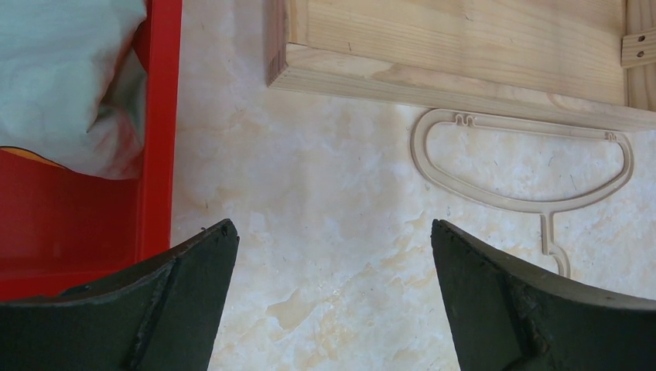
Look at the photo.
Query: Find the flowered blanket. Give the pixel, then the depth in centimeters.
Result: I don't see the flowered blanket anywhere in the frame.
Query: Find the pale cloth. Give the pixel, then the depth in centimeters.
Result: (x=62, y=76), 16.4 centimetres
